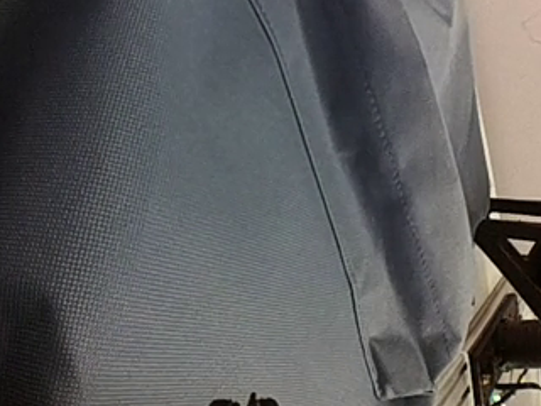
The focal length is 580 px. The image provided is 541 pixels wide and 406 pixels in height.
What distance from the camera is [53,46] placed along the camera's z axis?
154 mm

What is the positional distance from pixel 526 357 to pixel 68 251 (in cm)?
63.8

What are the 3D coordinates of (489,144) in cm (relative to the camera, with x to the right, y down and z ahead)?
(32.4, -8.0, 80.7)

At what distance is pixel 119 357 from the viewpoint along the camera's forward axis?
147 mm

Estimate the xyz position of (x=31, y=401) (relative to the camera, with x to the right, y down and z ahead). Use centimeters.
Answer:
(-5.9, 5.2, 13.2)

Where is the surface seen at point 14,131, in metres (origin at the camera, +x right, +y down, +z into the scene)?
(-0.070, -0.018, 0.147)

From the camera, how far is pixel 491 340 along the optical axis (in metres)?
0.66

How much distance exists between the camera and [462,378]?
0.59 meters

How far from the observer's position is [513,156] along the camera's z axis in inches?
31.10

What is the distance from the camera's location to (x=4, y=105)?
0.15 meters

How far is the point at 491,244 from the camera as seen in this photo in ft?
1.09

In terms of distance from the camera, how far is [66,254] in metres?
0.14

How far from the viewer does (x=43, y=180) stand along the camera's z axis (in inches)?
5.72
